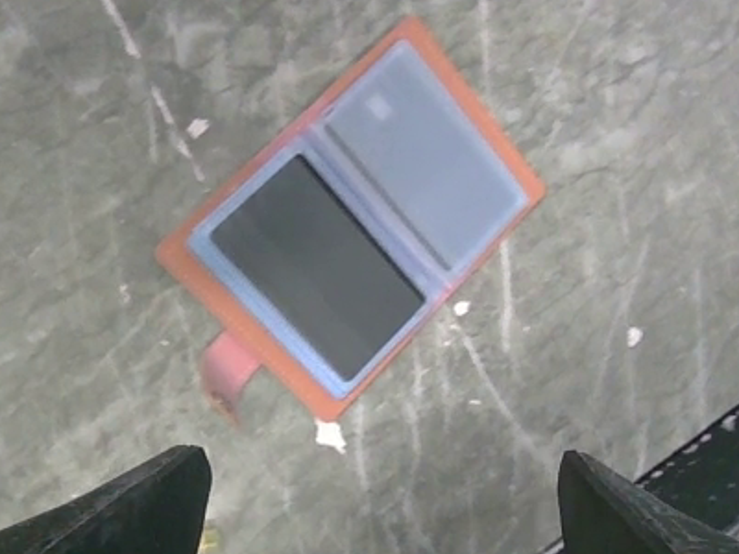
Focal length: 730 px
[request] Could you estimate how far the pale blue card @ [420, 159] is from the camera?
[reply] 0.325 m
